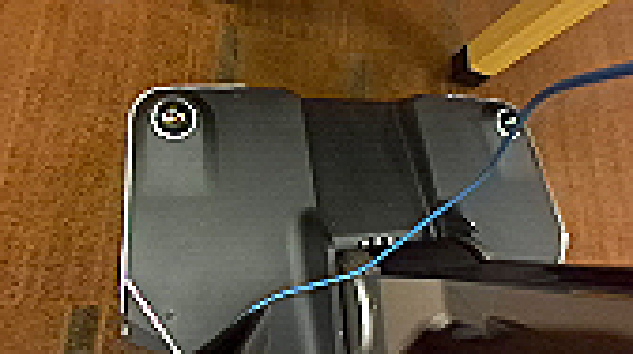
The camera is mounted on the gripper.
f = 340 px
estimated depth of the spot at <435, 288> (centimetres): 26.9
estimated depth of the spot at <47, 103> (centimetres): 65.1
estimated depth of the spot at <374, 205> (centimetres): 50.0
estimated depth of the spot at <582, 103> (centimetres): 110.9
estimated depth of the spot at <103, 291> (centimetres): 61.1
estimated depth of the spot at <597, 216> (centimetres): 102.7
